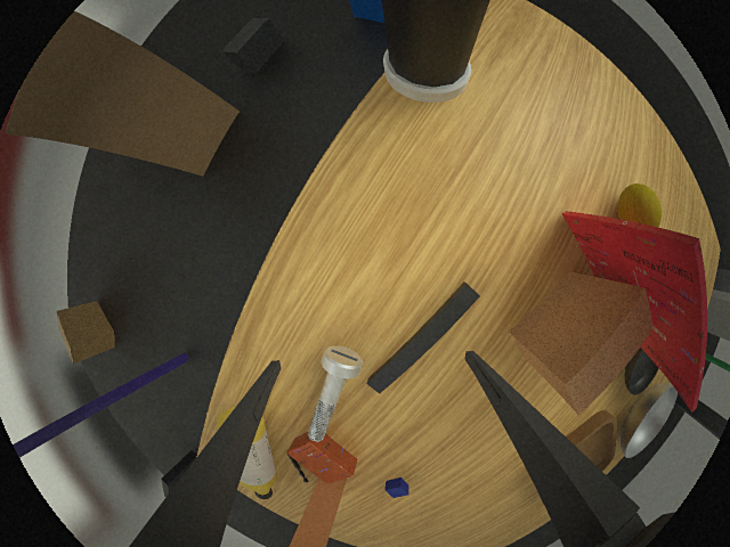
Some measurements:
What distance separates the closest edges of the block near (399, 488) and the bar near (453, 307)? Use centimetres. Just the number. 16.4
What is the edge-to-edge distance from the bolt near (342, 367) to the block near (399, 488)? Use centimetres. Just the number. 12.6
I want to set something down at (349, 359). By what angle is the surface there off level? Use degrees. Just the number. 89
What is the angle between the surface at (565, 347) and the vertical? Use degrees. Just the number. 0
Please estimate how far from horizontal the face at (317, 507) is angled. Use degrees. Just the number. 90
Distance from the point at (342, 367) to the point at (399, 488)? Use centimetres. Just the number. 21.7
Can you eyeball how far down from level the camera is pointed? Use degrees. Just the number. 79
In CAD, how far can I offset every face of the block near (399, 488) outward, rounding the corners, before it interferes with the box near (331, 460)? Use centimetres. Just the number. 6.2
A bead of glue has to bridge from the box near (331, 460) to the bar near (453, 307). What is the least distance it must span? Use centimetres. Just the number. 10.2
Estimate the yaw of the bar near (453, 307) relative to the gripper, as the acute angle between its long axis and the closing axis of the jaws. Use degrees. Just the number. 47
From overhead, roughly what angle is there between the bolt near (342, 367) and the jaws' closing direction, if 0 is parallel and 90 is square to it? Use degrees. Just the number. 69
